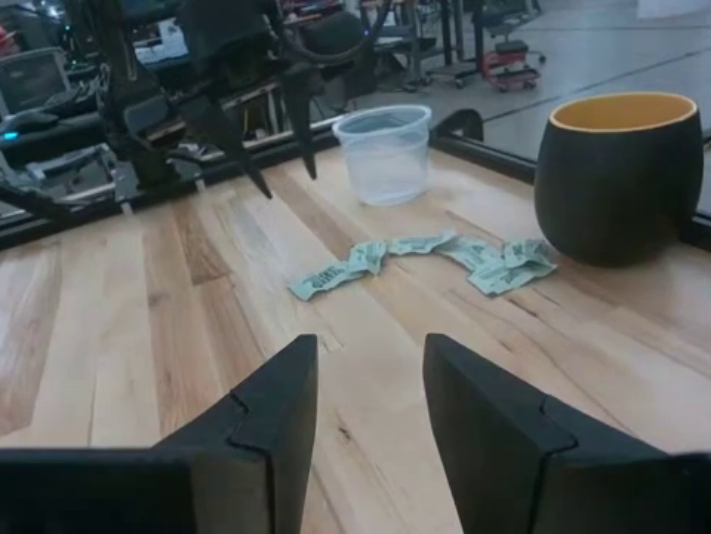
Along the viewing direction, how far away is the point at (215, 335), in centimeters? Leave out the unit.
37.0
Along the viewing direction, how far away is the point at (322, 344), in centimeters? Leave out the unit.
34.2
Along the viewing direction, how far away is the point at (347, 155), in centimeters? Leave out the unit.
51.6
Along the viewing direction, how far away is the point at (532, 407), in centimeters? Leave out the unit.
7.3
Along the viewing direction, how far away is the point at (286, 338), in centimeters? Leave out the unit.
35.3
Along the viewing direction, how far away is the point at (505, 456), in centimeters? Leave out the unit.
7.0
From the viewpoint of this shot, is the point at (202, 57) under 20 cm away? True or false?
False
